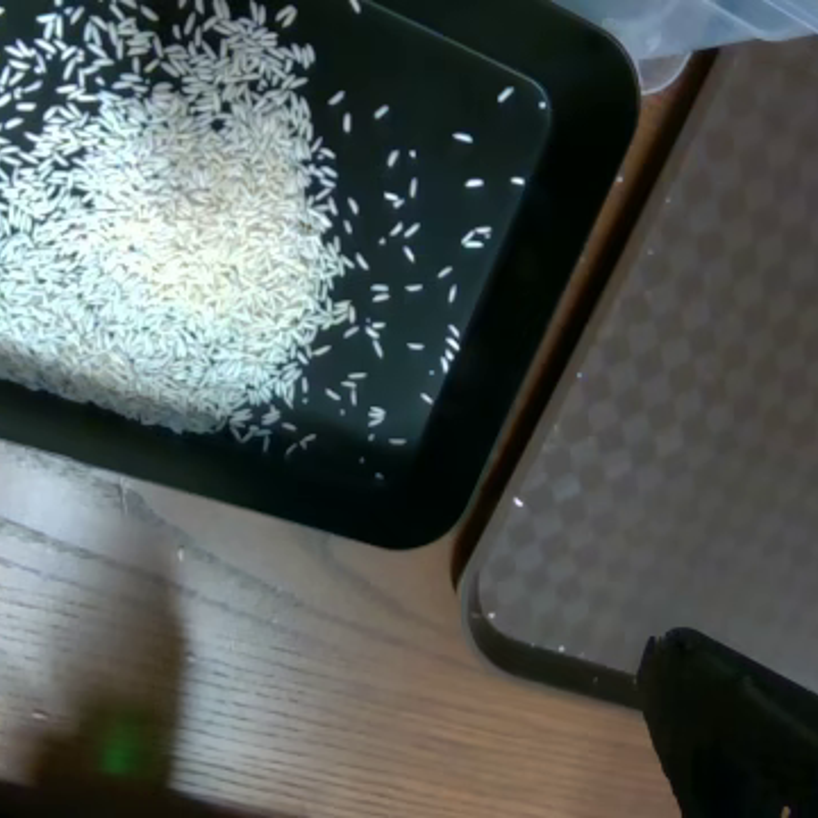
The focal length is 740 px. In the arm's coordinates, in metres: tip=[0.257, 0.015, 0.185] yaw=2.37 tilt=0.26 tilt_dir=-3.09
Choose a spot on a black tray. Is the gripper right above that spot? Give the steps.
Black tray: at (430, 53)
Where the gripper would land: (210, 367)
Gap right in the picture ≈ 0.079 m
Gap up in the picture ≈ 0.111 m
Picture right, in the arm's axes = (cos(yaw), sin(yaw)) = (cos(2.37), sin(2.37)) = (-0.717, 0.697)
Picture up, in the arm's axes = (-sin(yaw), cos(yaw)) = (-0.697, -0.717)
Move = gap right × picture right + gap up × picture up = 0.079 × (-0.717, 0.697) + 0.111 × (-0.697, -0.717) = (-0.134, -0.025) m
Target = tip + move = (0.257, 0.015) + (-0.134, -0.025) = (0.123, -0.010) m
Distance to move = √((-0.134)² + (-0.025)²) = 0.136 m
Lined up (within 0.02 m)? 0.136 ≥ 0.02, so no
